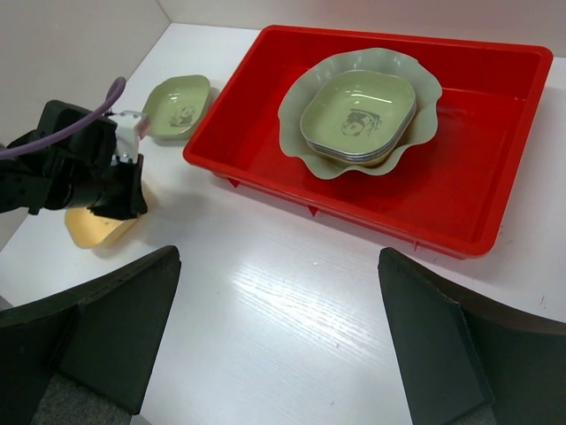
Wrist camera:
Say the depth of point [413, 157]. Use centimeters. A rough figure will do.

50 cm

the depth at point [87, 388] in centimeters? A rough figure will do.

8 cm

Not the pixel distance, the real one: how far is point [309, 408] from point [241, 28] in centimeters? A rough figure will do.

73 cm

